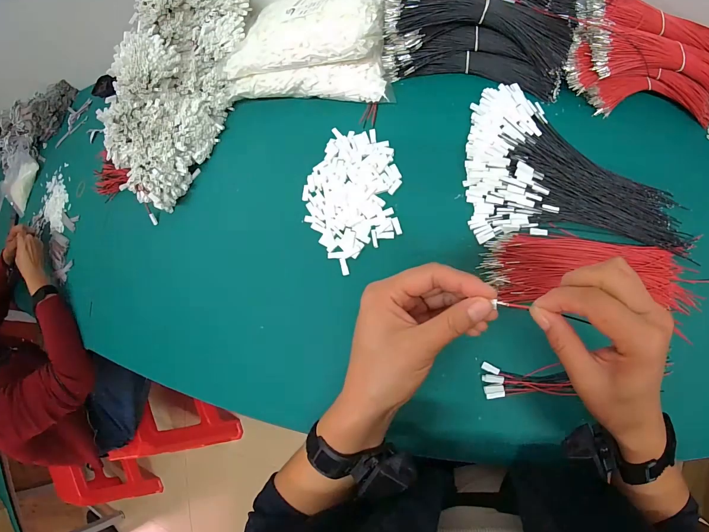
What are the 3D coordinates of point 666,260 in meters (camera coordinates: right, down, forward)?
(0.353, -0.008, 0.306)

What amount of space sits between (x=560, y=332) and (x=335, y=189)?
0.305 m

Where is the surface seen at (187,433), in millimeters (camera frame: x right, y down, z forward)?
(-577, 531, 1026)

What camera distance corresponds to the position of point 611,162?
13.52 inches

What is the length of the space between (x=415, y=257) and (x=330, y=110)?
232 millimetres

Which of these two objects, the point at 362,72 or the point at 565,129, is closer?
the point at 565,129

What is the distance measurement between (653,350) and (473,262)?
0.232 metres

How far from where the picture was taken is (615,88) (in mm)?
330

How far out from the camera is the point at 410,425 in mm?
367

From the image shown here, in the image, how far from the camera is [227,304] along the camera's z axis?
458 millimetres

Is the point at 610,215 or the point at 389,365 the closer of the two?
the point at 389,365

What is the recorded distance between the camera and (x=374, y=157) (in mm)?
424

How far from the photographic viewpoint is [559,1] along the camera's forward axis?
32.3 cm

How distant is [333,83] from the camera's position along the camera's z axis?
16.72 inches

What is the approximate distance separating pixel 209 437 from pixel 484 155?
120.2 cm

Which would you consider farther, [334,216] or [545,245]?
[334,216]

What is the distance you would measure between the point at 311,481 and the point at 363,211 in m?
0.290

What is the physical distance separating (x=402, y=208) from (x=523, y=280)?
0.507 feet

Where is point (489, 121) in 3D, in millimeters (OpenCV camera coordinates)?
(148, -166, 372)

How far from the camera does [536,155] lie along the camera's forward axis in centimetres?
35.5

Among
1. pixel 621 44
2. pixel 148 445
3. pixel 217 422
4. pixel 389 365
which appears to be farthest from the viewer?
pixel 217 422

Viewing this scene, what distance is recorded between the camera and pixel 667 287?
0.984 ft

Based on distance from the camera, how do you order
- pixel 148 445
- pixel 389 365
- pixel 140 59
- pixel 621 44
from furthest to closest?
pixel 148 445 → pixel 140 59 → pixel 621 44 → pixel 389 365
